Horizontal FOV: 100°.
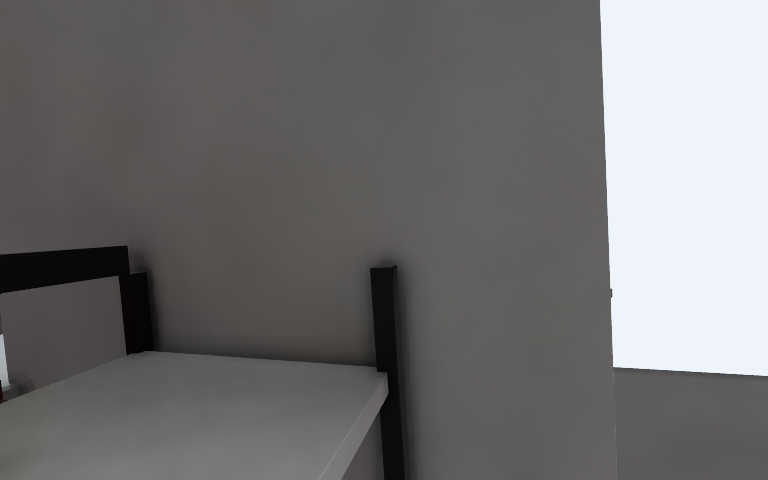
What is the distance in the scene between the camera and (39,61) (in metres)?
0.647

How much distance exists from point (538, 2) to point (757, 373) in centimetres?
111.5

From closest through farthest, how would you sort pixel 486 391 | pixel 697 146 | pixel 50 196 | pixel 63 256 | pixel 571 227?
1. pixel 571 227
2. pixel 486 391
3. pixel 63 256
4. pixel 50 196
5. pixel 697 146

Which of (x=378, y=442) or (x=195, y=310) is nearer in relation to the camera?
(x=378, y=442)

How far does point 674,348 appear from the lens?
2.943 feet

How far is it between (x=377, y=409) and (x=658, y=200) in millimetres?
962

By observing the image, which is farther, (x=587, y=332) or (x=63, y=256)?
(x=63, y=256)

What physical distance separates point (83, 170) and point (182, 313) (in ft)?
1.156

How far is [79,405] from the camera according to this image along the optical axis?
1.296 feet

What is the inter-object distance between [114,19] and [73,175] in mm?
303

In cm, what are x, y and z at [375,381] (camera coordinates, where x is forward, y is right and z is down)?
(40.7, -1.1, 17.8)

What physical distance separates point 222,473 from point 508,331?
33.6cm

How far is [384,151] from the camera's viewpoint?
44.8 cm

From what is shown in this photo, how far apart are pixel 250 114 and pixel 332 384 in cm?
41.8

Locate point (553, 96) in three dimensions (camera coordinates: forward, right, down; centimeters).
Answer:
(38.3, 20.1, -17.0)

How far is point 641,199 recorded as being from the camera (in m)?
0.899

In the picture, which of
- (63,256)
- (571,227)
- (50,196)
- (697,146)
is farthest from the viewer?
(697,146)

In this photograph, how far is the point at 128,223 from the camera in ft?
1.973

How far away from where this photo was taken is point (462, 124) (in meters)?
0.416

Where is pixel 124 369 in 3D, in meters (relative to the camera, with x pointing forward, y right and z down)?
(0.498, -0.400, 0.199)

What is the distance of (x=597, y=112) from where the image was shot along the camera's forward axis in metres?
0.371

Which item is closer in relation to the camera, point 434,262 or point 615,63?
point 434,262

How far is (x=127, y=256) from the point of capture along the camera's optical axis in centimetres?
56.1
